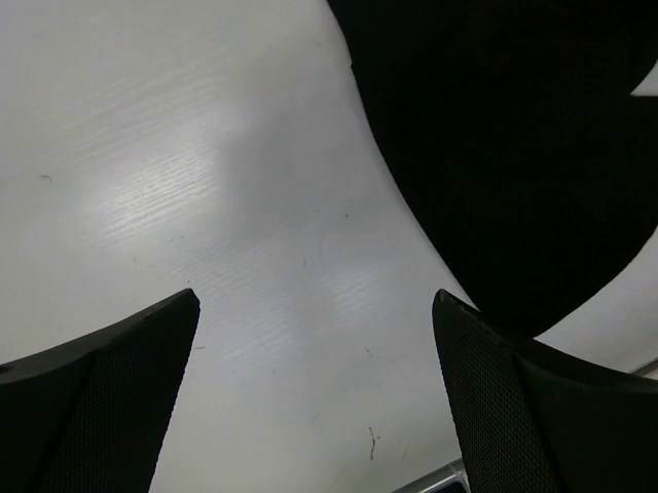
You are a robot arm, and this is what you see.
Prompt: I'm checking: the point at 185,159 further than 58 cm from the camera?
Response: No.

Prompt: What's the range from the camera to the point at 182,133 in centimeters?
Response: 28.6

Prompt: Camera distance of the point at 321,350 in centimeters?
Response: 35.4

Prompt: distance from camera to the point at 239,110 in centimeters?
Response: 28.7

